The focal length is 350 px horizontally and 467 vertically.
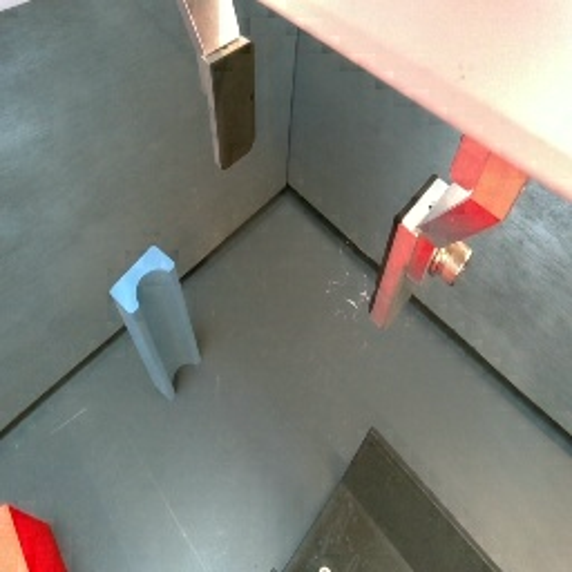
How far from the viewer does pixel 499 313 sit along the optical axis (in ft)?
0.983

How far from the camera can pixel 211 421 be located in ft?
0.954

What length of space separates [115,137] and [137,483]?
0.223 metres

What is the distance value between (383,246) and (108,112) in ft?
0.899

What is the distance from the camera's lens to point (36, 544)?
22.3 cm

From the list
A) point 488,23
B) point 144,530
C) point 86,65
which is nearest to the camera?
point 488,23

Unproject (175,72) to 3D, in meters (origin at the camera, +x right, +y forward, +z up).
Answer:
(-0.101, 0.338, 0.157)

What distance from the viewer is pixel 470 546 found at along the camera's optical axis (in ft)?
0.707

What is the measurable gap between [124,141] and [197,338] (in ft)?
0.494

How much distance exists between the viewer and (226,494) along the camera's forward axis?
26.4 centimetres

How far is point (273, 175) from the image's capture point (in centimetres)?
40.1

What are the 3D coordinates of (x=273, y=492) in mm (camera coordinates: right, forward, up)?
(-4, 265, -116)

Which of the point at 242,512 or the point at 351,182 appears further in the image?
the point at 351,182

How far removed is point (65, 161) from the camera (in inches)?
11.57

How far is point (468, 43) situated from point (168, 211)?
12.26 inches

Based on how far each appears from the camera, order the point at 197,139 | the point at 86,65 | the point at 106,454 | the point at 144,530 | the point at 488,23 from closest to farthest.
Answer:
the point at 488,23 → the point at 144,530 → the point at 106,454 → the point at 86,65 → the point at 197,139

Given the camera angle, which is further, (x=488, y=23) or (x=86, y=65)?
(x=86, y=65)

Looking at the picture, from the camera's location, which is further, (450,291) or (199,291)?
(199,291)

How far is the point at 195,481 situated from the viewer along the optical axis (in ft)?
0.881

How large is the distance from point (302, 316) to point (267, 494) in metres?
0.126

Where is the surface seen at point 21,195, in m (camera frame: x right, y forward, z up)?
(-0.208, 0.279, 0.056)

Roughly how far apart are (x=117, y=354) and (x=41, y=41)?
205mm

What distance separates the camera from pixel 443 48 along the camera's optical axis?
0.217 feet
